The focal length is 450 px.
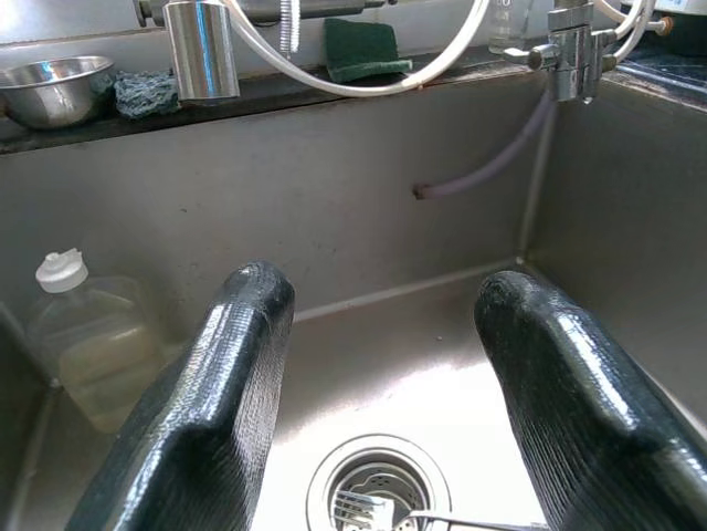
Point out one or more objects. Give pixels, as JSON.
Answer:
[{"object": "clear plastic bottle", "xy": [88, 343]}]

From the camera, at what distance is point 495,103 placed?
399 mm

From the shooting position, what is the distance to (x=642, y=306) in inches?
14.66

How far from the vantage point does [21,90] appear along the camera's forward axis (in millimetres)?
290

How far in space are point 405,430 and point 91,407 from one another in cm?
25.5

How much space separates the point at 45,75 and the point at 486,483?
0.44 m

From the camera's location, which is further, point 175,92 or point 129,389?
point 129,389

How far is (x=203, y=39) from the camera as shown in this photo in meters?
0.16

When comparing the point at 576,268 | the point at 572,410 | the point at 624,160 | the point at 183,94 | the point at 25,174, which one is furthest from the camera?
the point at 576,268

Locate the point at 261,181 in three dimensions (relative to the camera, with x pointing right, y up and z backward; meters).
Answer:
(-0.081, 0.067, -0.375)

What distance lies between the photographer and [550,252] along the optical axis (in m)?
0.47

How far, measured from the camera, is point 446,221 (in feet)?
1.50

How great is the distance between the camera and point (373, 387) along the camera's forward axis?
1.337 feet

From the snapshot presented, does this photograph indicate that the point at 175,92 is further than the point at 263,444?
Yes

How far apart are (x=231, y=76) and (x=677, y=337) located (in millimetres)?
370

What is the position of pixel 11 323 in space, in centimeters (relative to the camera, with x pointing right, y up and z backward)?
(-28.1, -5.0, -36.1)

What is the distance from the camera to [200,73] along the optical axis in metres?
0.17

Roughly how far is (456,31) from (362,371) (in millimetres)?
325
